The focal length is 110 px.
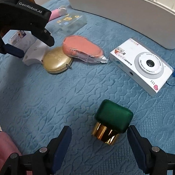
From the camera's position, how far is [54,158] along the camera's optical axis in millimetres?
65

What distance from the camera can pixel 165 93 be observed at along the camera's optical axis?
135 mm

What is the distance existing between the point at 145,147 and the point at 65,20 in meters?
0.245

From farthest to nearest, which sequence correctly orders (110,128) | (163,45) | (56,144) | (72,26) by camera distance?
(72,26) → (163,45) → (110,128) → (56,144)

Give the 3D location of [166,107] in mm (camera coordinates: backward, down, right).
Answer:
(-127, 26, 114)

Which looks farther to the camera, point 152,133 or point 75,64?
point 75,64

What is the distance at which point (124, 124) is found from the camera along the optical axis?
3.93 inches

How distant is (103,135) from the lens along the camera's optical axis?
0.357 feet

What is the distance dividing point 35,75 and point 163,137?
233mm

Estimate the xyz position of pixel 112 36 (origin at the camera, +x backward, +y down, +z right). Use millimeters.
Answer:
(-190, -99, 45)

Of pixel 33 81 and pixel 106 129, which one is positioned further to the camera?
pixel 33 81

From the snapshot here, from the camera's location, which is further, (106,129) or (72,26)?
(72,26)

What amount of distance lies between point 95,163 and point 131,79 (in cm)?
13.0

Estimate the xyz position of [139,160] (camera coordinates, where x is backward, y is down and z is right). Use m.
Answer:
(-0.064, 0.055, 0.039)

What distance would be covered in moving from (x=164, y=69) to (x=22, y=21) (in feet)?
0.668

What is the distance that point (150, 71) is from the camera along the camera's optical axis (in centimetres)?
12.8

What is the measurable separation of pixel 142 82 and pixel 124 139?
80 mm

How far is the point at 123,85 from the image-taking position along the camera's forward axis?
0.152 meters

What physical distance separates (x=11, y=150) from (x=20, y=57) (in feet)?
0.618

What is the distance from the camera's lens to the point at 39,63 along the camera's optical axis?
7.65 inches

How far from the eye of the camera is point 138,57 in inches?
5.58

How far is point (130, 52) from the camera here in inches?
5.85

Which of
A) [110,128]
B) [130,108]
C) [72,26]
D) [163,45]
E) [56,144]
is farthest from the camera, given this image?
[72,26]
